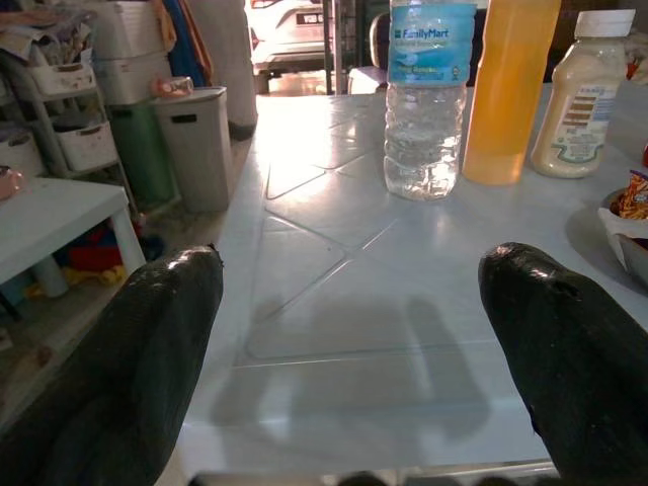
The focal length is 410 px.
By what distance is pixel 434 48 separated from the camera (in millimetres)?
299

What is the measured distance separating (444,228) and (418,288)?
0.08 meters

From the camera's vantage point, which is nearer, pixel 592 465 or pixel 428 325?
pixel 592 465

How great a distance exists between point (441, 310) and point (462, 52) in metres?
0.20

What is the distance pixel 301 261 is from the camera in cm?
27.7

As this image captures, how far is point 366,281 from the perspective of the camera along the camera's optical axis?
256mm

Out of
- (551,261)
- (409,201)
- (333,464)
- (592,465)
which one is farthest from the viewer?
(409,201)

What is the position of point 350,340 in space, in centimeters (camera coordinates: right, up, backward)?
(1.3, -5.0, -21.1)

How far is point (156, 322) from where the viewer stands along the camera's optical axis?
67mm

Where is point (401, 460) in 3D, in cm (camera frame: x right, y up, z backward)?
(3.4, -9.9, -18.6)

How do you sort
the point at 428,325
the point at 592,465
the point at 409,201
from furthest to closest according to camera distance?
the point at 409,201, the point at 428,325, the point at 592,465

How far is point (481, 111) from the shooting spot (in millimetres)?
366

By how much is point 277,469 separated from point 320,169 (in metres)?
0.31

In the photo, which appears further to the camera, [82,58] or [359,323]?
[82,58]

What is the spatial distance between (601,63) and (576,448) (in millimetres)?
390

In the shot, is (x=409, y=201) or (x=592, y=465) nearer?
(x=592, y=465)

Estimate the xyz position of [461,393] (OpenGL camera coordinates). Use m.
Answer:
(0.060, -0.067, -0.182)

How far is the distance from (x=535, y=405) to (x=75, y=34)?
1661mm

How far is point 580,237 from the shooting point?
0.30 m

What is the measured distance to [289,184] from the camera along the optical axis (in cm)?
40.2

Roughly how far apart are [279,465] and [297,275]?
0.365 ft

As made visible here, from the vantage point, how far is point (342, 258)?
279 millimetres

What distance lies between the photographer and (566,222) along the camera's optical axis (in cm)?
31.9
